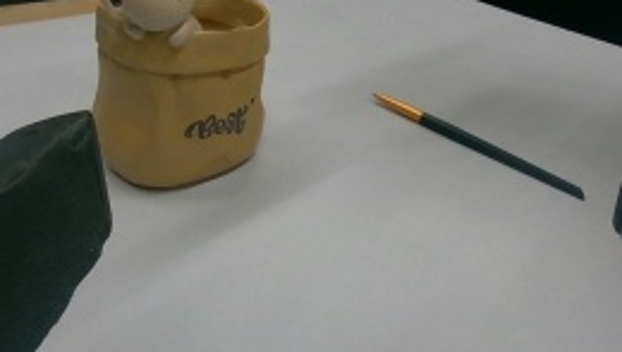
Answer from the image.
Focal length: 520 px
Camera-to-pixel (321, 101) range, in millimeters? 354 mm
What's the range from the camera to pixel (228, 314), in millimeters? 196 mm
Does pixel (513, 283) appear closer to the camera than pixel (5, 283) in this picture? no
